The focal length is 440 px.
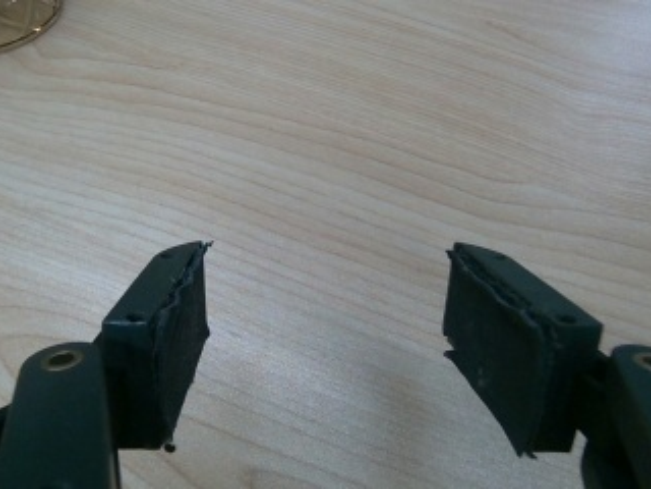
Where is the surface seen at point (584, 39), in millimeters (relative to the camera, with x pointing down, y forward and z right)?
(-98, 221, 123)

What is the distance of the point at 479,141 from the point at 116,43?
0.570 feet

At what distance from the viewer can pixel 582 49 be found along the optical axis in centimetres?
21.6

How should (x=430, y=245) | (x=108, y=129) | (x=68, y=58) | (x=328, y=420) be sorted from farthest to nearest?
(x=68, y=58), (x=108, y=129), (x=430, y=245), (x=328, y=420)

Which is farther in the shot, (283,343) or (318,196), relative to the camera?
(318,196)

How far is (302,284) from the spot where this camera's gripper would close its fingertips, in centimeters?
3.6

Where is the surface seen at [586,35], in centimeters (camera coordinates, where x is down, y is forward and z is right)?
(-10.0, 22.2, 12.5)

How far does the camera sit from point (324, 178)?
17.0cm

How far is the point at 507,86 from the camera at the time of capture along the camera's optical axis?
0.201m

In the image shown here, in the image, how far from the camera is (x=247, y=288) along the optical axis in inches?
5.70

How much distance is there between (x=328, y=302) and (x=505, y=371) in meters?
0.071

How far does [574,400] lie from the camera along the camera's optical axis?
0.236 ft

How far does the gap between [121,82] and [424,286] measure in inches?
6.22

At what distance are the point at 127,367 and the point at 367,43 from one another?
0.193 metres

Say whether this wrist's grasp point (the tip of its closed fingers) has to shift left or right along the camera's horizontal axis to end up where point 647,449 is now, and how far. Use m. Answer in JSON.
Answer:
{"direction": "right", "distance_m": 0.037}

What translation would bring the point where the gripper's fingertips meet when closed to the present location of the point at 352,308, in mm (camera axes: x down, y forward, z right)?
(14, 31, 9)

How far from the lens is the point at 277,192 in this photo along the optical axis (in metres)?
0.165

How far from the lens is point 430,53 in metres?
0.211

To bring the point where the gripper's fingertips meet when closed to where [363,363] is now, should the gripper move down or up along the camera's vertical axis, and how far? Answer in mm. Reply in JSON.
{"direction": "down", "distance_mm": 29}

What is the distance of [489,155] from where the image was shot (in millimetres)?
180

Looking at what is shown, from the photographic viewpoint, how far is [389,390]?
13.1 centimetres

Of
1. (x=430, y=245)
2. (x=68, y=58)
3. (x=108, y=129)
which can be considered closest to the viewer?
(x=430, y=245)

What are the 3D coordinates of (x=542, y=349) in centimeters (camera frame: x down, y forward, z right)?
(1.6, 7.0, 3.3)

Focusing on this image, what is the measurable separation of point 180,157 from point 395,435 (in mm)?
126

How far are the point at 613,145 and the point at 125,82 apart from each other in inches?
8.18

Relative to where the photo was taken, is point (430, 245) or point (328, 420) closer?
point (328, 420)
